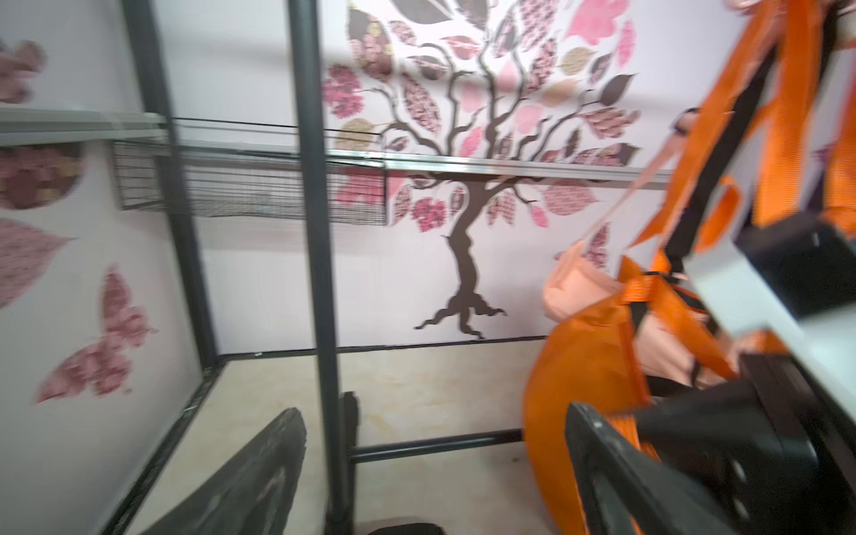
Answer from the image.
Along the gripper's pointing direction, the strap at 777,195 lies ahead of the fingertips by 20 centimetres.
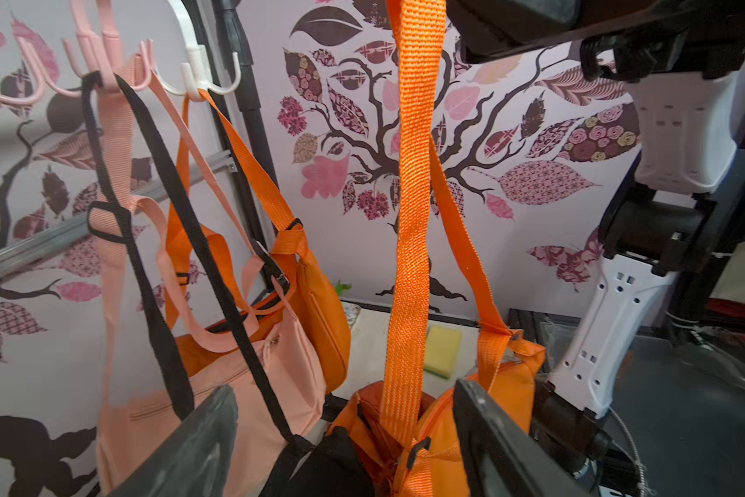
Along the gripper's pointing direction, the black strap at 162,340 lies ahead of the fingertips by 11 centimetres.
